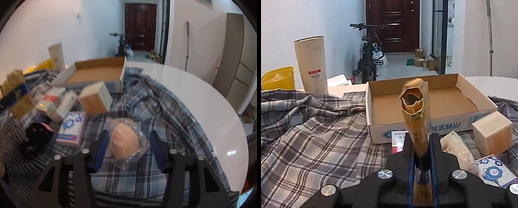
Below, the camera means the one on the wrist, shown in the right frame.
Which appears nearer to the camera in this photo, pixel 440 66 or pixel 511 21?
pixel 511 21

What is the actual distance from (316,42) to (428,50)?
3180 millimetres

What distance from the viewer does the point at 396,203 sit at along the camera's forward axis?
0.067 m

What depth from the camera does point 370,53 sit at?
247.9cm

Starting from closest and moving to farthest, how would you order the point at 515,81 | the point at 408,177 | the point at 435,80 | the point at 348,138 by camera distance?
the point at 408,177 < the point at 348,138 < the point at 435,80 < the point at 515,81

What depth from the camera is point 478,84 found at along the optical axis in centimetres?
52.5

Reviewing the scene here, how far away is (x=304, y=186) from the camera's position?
0.736 ft

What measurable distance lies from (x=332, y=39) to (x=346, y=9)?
2.487 feet

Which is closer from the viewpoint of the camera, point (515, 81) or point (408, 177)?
point (408, 177)

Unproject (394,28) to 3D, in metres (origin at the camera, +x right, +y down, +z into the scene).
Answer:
(0.073, -1.660, 3.866)

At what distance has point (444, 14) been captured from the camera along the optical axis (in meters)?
2.236

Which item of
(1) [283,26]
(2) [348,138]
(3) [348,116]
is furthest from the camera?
(1) [283,26]

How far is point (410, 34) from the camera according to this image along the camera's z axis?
3909 millimetres

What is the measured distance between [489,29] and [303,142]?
158.4 cm

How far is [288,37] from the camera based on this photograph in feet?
3.162

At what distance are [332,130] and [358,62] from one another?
9.557ft

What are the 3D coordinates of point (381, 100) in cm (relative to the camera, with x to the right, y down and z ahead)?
(-1.9, -0.8, 43.2)

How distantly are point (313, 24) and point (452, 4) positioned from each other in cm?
185.2

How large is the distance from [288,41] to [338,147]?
3.150ft

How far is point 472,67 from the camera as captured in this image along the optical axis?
4.971 feet

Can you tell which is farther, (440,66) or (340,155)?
(440,66)

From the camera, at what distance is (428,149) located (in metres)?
0.099

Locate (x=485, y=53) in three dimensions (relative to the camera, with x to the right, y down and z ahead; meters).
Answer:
(0.845, -0.448, 1.446)
